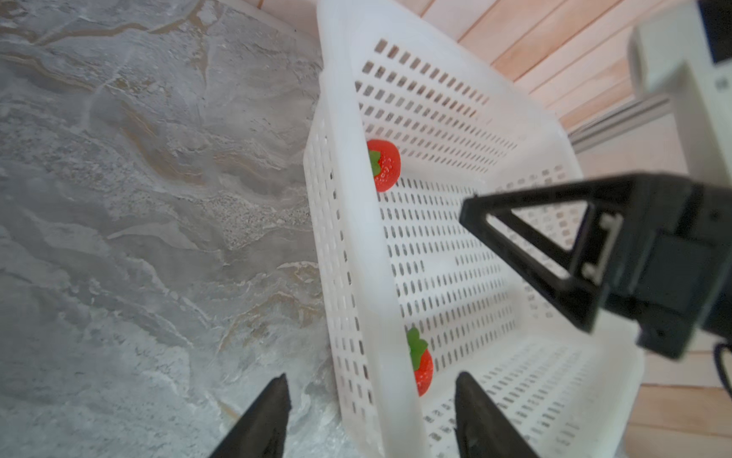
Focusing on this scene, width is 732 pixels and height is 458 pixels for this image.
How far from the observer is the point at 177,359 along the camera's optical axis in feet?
0.475

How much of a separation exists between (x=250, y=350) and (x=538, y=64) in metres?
0.472

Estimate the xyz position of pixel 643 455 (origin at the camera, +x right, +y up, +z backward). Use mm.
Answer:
(499, -379, -504)

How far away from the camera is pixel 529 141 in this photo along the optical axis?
311 millimetres

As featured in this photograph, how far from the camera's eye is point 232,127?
0.195 metres

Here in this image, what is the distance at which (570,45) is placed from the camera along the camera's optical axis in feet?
1.205

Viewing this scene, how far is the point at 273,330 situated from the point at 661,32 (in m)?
0.231

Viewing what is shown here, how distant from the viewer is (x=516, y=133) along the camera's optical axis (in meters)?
0.292

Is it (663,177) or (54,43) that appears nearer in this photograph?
(663,177)

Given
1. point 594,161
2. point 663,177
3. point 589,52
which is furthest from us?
point 594,161

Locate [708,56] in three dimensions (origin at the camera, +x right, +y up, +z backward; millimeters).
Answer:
(127, 60, -102)

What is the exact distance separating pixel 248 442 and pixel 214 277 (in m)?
0.115

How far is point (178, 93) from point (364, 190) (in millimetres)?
156

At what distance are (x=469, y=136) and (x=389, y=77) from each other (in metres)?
0.128

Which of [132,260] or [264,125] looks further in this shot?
[264,125]

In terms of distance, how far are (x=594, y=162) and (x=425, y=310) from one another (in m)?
0.557

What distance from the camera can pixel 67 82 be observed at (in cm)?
14.8

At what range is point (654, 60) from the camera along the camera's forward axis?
11.6 cm

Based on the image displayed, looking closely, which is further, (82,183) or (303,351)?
(303,351)

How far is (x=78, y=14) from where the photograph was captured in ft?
0.519

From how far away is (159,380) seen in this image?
0.456 feet

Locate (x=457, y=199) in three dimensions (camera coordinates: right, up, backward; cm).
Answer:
(10.6, 3.1, -32.8)

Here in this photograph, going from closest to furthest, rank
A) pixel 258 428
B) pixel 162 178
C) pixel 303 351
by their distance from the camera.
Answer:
pixel 258 428 < pixel 162 178 < pixel 303 351
